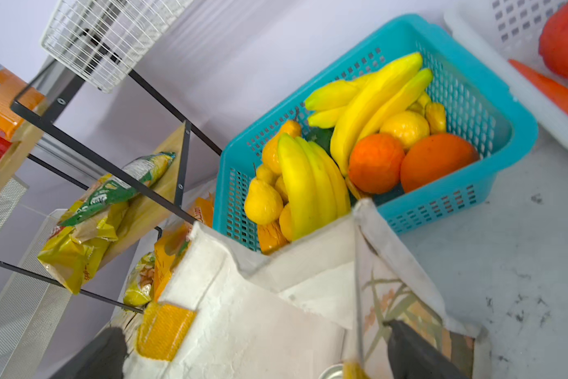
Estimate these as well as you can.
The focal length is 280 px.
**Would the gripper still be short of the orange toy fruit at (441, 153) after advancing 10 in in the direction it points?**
No.

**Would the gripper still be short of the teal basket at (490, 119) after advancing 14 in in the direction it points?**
No.

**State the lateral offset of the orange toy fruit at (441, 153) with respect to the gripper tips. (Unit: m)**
Right 0.192 m.

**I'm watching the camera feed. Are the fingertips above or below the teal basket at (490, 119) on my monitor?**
Below.

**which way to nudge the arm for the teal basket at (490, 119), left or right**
Right.

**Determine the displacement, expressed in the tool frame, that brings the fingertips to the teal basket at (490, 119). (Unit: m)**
Right 0.213 m / up 0.023 m / forward 0.176 m.

